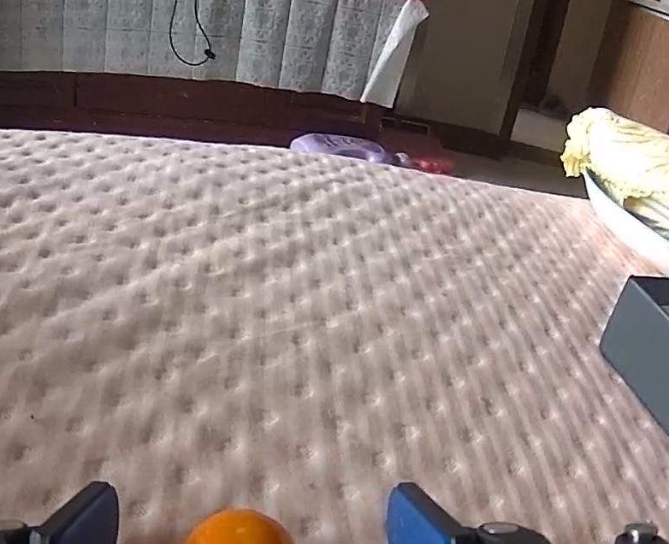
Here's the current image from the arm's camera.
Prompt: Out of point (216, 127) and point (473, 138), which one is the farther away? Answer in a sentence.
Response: Point (473, 138) is deeper.

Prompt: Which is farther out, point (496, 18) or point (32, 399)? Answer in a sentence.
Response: Point (496, 18) is deeper.

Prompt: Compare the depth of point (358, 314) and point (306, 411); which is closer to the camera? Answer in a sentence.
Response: It's point (306, 411).

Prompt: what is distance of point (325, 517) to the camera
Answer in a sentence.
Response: Point (325, 517) sits about 181 mm away.

